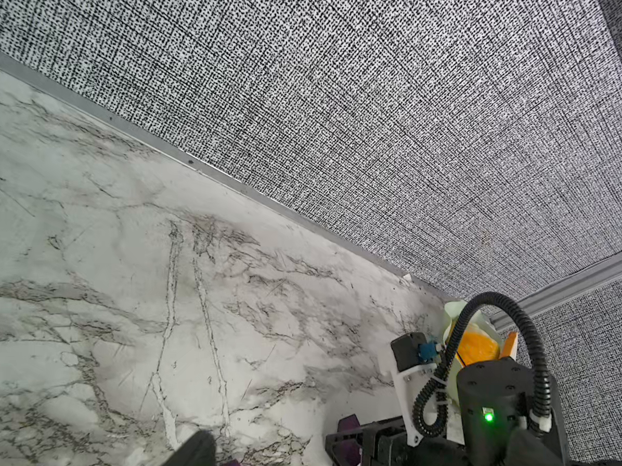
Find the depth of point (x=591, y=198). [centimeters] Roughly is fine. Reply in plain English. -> The camera depth at point (x=591, y=198) is 56 cm.
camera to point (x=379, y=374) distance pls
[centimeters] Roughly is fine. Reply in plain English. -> The camera depth at point (x=379, y=374) is 47 cm.
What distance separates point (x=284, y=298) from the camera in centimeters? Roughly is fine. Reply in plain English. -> In camera coordinates, point (x=284, y=298) has a depth of 43 cm.
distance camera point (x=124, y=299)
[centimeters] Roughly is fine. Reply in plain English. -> The camera depth at point (x=124, y=299) is 32 cm.
